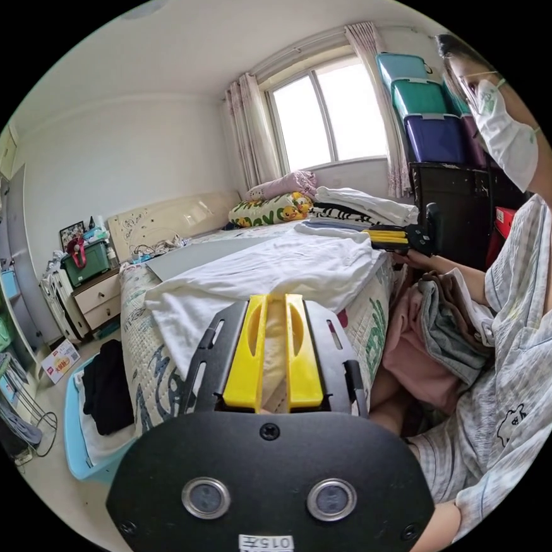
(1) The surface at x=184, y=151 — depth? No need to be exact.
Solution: That's 112 in.
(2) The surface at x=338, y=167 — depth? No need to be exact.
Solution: That's 99 in.
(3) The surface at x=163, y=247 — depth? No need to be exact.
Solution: That's 93 in.
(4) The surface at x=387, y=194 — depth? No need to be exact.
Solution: That's 84 in.
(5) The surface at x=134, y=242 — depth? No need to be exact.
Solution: That's 97 in.
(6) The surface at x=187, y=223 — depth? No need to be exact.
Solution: That's 126 in.
